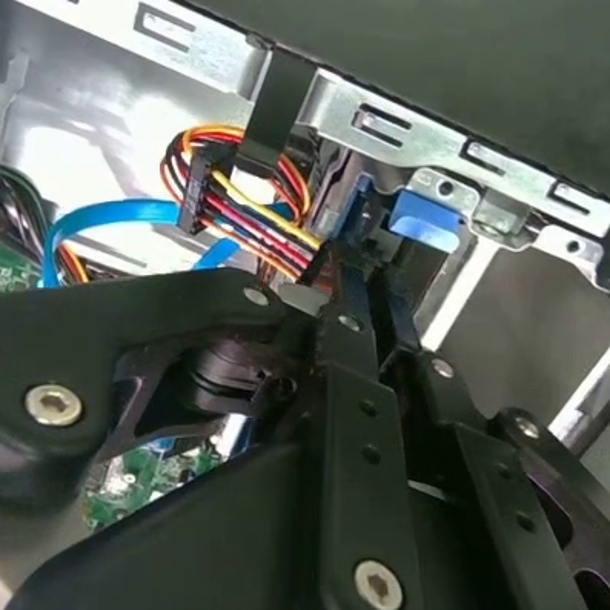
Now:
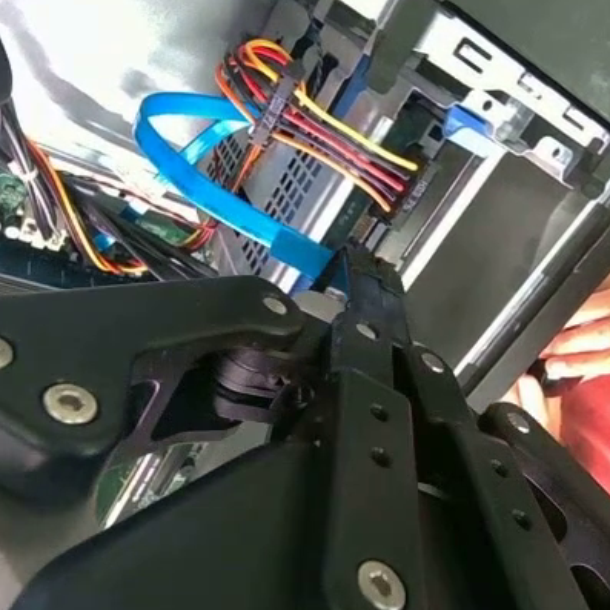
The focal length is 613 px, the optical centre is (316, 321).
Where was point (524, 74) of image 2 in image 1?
[469, 144]
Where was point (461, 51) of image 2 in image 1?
[365, 121]
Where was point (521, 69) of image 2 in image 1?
[463, 139]
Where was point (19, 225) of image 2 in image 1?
hidden
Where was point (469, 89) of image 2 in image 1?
[415, 169]
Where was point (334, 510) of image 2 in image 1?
on the gripper
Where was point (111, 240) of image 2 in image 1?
hidden
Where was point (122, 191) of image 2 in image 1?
hidden
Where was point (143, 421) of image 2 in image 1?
on the gripper
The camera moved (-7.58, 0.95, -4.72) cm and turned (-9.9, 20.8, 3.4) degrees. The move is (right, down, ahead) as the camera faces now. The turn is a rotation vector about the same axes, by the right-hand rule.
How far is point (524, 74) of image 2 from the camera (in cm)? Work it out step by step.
In image 1: (469, 144)
Lens distortion: small
With the camera's turn undone = (469, 144) rotated by (9.9, -20.8, -3.4) degrees = (231, 24)
Shift in x = 231 - 524 = -293 px
Pixels from centre = 231 - 316 = -85 px
Depth = (focal length * move right - pixels from centre * move ahead) / shift = (613 * (-7.58) - (-85) * (-4.72)) / (-293) = (-4646.54 - 401.2) / (-293) = -5047.74 / (-293) = 17.2 cm
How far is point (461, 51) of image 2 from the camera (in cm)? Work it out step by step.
In image 1: (365, 121)
Lens distortion: small
With the camera's turn undone = (365, 121) rotated by (9.9, -20.8, -3.4) degrees = (115, -13)
Shift in x = 115 - 461 = -346 px
Pixels from centre = 115 - 316 = -201 px
Depth = (focal length * move right - pixels from centre * move ahead) / shift = (613 * (-7.58) - (-201) * (-4.72)) / (-346) = (-4646.54 - 948.72) / (-346) = -5595.26 / (-346) = 16.2 cm
